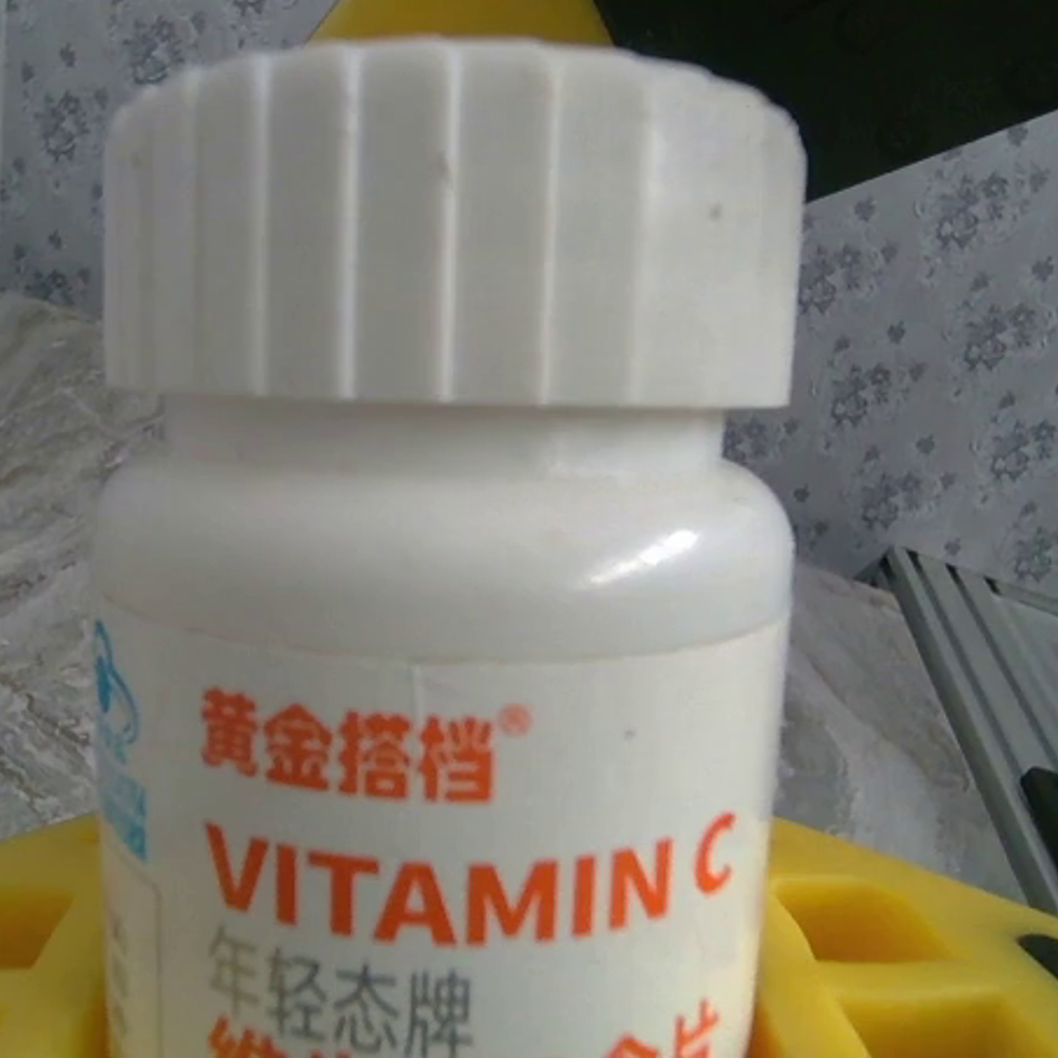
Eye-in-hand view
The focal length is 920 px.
From where this photo was taken, how far away is the cap?
[1] 2 cm
[2] 4 cm
[3] 1 cm
[4] 7 cm
2
I need the length of the cap.
[1] 7 cm
[2] 4 cm
[3] 12 cm
2
Planning a pinch grasp: is the cap narrower than the 3 cm finger gap?
[1] Yes
[2] No
1
